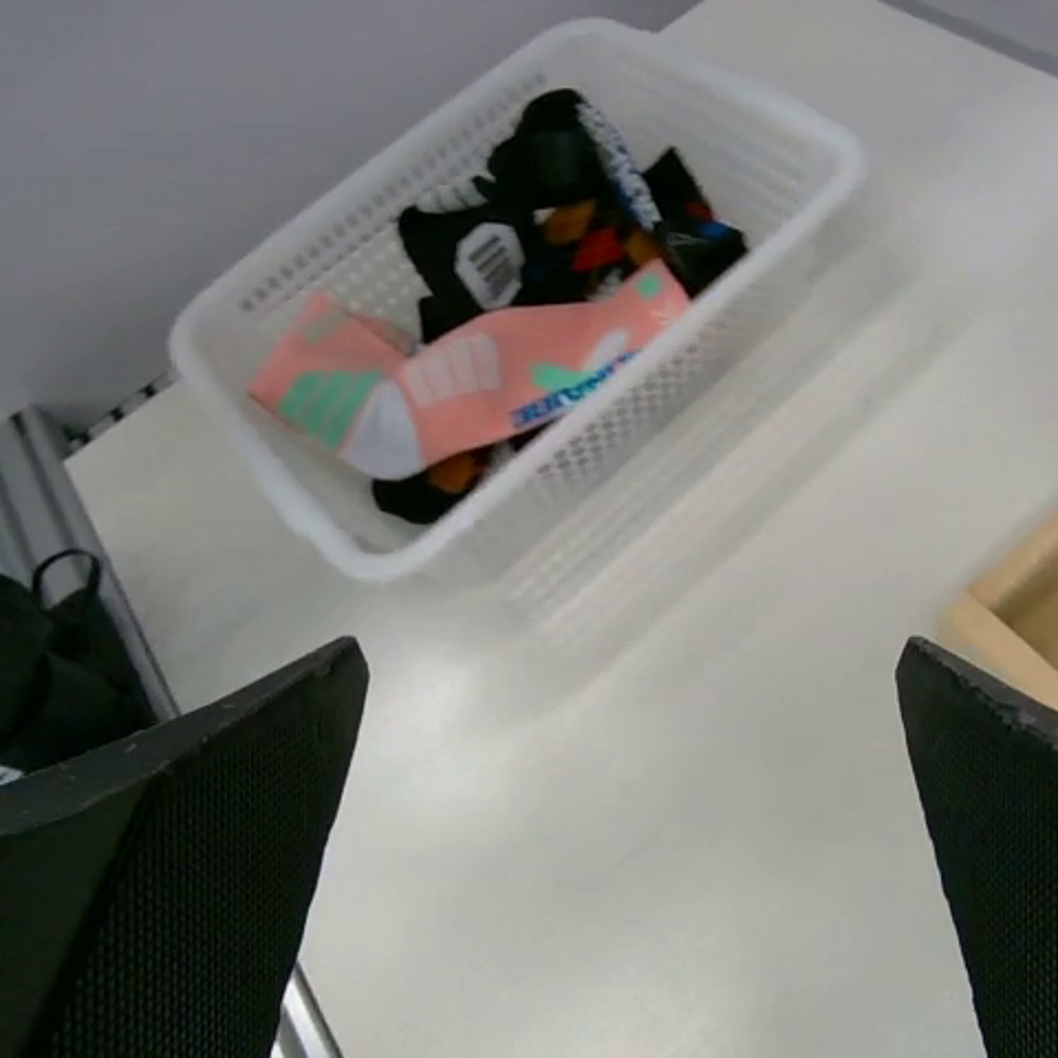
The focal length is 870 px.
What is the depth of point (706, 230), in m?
0.522
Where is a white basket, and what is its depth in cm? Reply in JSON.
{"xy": [774, 166], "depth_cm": 49.9}
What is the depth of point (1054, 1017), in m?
0.093
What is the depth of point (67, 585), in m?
0.567
